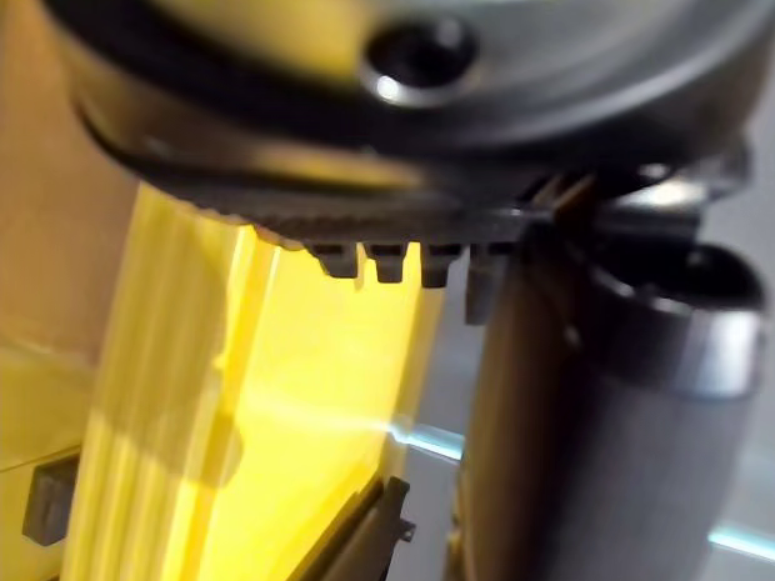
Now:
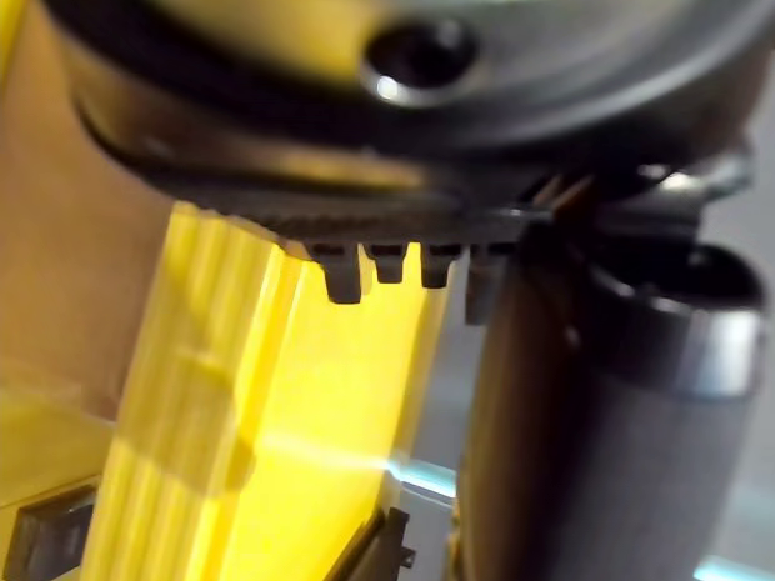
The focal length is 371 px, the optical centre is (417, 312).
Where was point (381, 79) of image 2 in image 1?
moved
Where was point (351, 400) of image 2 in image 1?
[349, 348]
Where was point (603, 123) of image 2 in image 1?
on the gripper
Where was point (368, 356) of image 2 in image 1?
[366, 305]
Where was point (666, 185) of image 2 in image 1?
moved
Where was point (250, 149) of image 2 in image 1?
on the gripper
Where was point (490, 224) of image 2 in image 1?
on the gripper
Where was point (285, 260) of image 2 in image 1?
hidden
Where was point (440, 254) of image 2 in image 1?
on the gripper
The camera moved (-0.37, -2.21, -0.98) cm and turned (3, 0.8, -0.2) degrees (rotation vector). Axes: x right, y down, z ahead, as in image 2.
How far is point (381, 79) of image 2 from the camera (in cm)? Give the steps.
Match in image 1: it moved, so can't triangulate
Estimated depth ≈ 4.5 cm
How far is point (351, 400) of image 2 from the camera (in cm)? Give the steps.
Match in image 1: (349, 348)
Lens distortion: small
With the camera's turn undone = (349, 348) rotated by (-3, -0.8, 0.2) degrees = (343, 368)
Parallax in y = 368 − 400 = -32 px
Pixels from centre = 368 − 312 = 56 px
Depth = (focal length × move down − pixels from centre × move ahead) / parallax = (371 × (-2.21) − 56 × (-0.98)) / (-32) = (-819.91 − (-54.88)) / (-32) = -765.03 / (-32) = 23.9 cm
